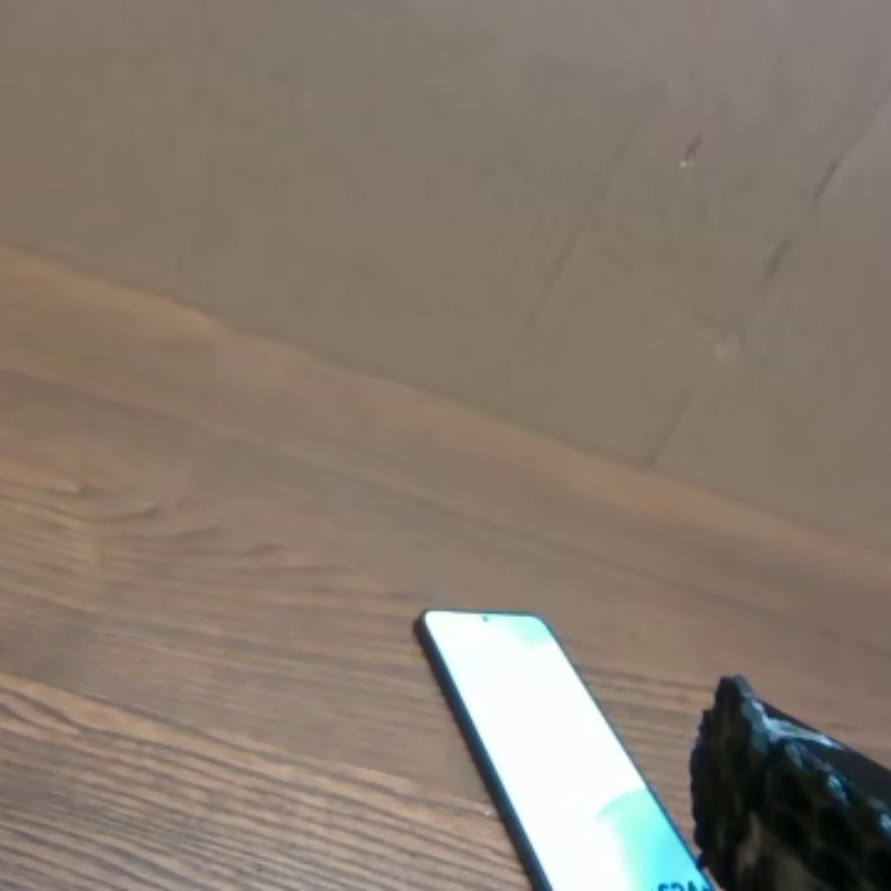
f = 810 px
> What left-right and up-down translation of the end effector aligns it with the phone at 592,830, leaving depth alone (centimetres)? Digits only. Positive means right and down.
+10.4, +19.9
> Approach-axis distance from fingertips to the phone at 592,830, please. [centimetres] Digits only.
14.4
